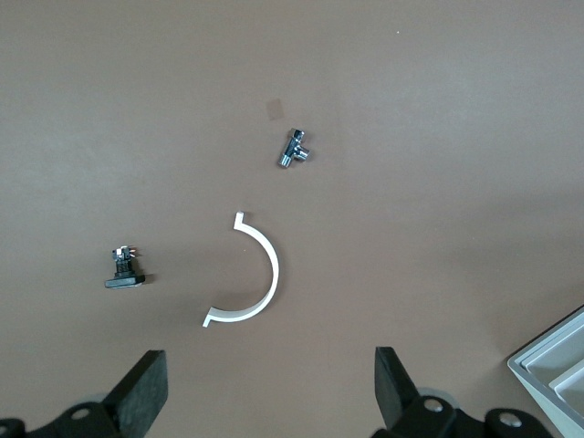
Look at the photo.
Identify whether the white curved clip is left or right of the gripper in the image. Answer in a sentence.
Aligning the TCP with the white curved clip requires a shift to the left.
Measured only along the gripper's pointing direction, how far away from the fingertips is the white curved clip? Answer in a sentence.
The forward distance from the fingertips along the gripper's pointing direction to the white curved clip is 39.6 centimeters.
